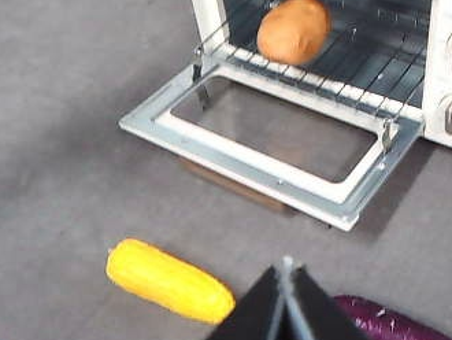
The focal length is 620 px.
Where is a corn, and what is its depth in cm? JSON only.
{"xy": [140, 269], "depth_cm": 54.9}
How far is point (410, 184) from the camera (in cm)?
64.4
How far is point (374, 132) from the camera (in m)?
0.64
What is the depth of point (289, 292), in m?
0.11
